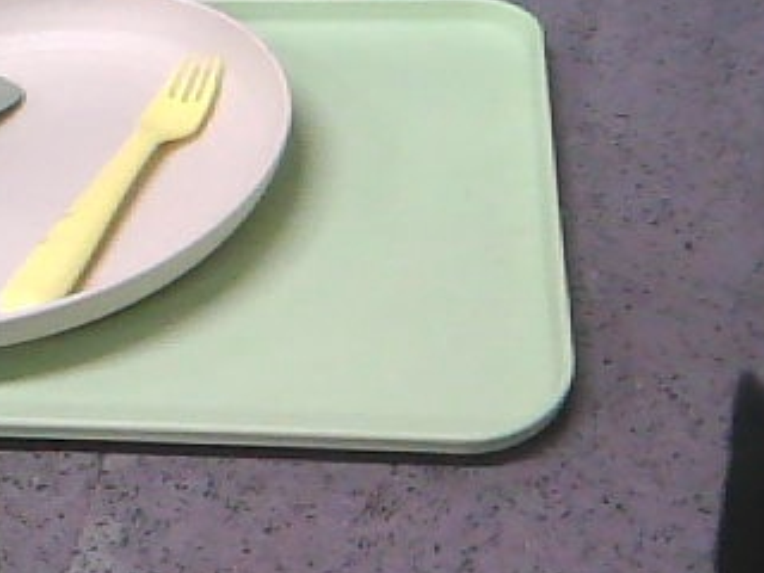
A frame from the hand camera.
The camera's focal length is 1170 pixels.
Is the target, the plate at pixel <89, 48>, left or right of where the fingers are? left
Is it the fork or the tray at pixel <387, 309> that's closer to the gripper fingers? the tray
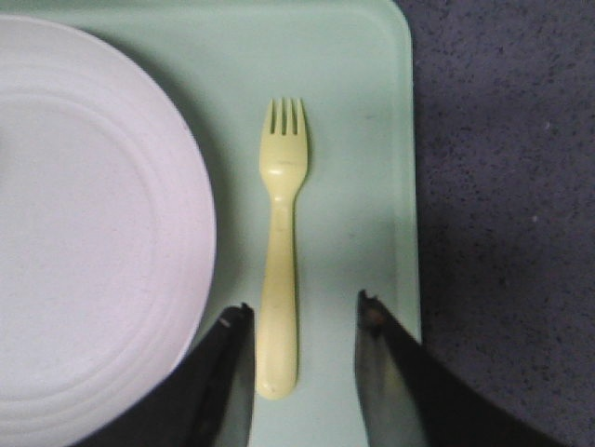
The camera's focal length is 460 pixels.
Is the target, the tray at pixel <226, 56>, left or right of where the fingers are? left
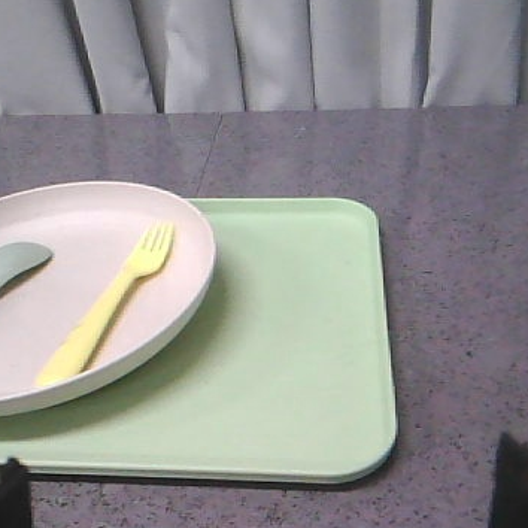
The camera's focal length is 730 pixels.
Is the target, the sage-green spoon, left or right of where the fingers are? left
